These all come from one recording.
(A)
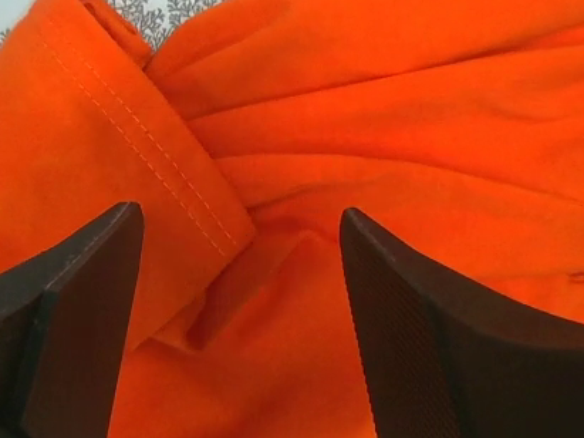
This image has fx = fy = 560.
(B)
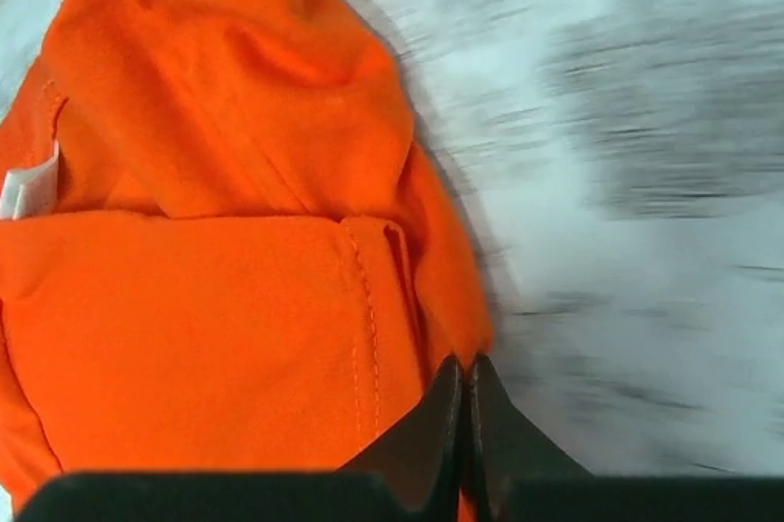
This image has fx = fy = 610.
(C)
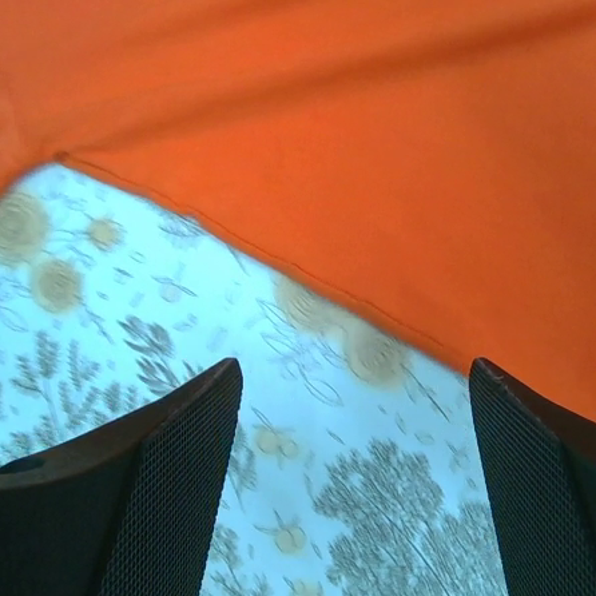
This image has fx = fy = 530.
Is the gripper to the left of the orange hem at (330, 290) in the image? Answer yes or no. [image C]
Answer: no
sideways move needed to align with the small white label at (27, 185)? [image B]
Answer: 16.0 centimetres to the left
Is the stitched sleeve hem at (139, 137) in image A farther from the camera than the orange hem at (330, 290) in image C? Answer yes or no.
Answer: no
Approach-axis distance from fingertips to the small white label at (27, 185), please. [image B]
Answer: 8.6 centimetres
